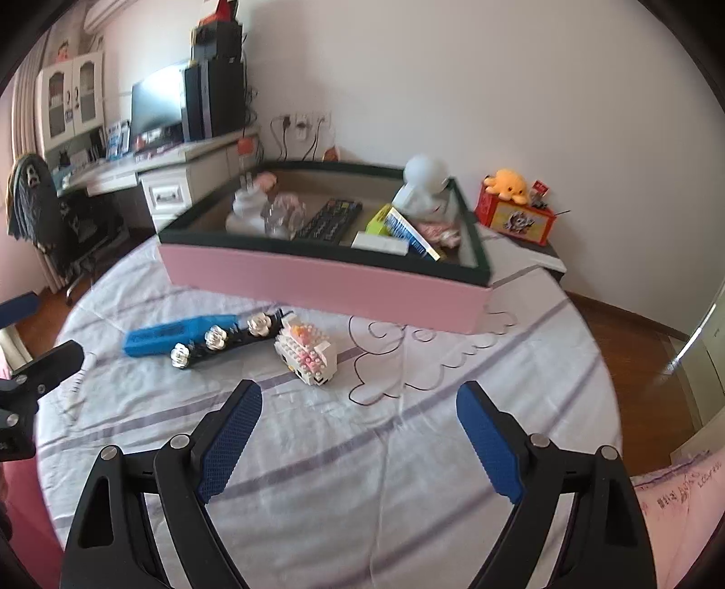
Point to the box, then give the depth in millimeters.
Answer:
(326, 281), 197 millimeters

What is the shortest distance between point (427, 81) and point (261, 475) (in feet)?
4.356

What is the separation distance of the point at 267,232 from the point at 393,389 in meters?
0.189

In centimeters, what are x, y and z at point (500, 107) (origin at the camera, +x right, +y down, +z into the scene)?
(61.9, -87.5, 84.9)

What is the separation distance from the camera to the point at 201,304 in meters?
0.213

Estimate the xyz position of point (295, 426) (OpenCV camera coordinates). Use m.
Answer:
(-0.035, 0.066, 0.147)

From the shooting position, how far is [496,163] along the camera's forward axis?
40.55 inches

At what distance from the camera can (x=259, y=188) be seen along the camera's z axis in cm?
25.8

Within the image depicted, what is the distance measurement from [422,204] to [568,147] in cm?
128.7

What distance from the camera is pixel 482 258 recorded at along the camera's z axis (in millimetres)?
191

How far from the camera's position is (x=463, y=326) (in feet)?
0.656

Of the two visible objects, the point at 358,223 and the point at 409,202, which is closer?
the point at 409,202

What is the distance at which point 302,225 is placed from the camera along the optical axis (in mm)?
272

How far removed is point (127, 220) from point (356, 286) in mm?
2518

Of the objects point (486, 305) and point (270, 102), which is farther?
point (270, 102)

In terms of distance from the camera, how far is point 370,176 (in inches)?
13.96

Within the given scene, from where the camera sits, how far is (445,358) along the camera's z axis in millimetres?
187

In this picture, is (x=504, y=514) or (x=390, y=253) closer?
(x=504, y=514)
